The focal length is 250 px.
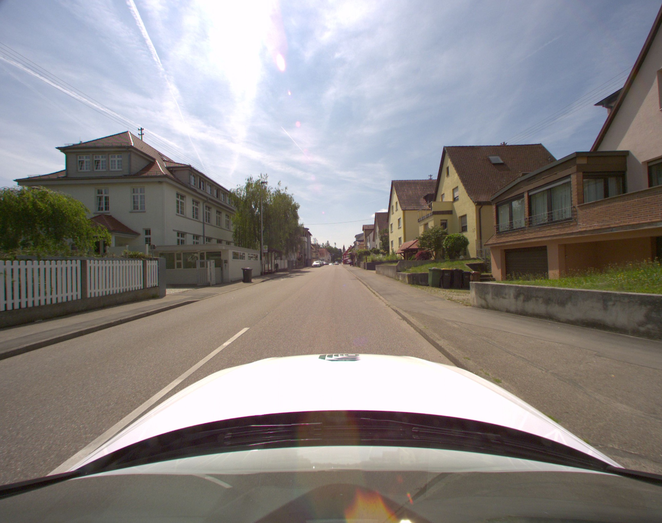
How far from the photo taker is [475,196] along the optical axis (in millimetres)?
18837

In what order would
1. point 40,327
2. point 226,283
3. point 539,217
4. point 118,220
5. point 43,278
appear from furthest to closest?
point 118,220 > point 226,283 > point 539,217 > point 43,278 > point 40,327

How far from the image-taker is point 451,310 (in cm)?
635

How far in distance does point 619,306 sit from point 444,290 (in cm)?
712

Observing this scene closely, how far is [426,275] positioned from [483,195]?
9532 mm

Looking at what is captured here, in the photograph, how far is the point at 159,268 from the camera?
11.2m

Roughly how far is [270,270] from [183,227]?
1001 centimetres

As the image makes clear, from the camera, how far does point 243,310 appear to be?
7.78 meters

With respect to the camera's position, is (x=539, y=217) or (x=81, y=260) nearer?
(x=81, y=260)

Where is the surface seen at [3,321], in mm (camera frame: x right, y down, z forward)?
(-7947, 1447, 5936)

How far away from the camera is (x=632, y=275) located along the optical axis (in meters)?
4.67

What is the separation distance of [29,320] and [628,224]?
1709cm

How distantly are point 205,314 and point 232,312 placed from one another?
791mm

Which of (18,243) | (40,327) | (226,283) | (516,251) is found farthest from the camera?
(226,283)

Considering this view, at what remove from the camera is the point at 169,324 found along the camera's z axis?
6.40m

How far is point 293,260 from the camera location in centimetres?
4607

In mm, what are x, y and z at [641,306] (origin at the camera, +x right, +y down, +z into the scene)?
(4875, 734, 3951)

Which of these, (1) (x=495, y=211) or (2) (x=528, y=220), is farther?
(1) (x=495, y=211)

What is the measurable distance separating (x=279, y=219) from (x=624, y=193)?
84.2 ft

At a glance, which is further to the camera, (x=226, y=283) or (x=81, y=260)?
(x=226, y=283)

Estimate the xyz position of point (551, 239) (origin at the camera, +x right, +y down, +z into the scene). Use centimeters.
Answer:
(915, -87, 1048)

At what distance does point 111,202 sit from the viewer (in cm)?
2003

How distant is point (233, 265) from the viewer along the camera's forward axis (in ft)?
63.0
